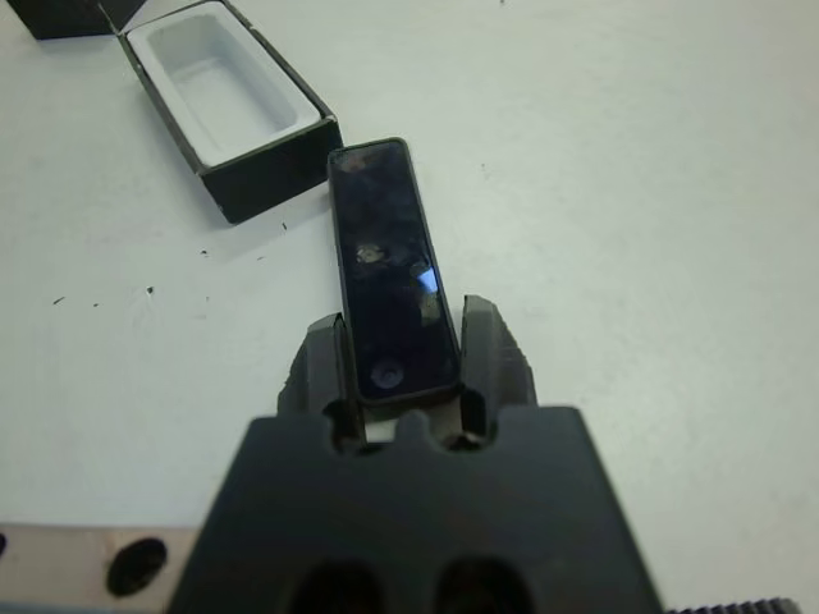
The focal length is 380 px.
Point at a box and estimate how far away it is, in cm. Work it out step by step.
Position in the image: (288, 134)
Opposite edges: (173, 135), (290, 68)
Size in the image = √((290 − 173)² + (135 − 68)²) = 135 px
Real size ≈ 4.7 cm
Depth = focal length × real size ÷ size in the image = 380 × 4.7 ÷ 135 = 13.2 cm
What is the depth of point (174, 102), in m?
0.131
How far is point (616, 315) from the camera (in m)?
0.116
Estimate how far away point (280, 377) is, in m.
0.111
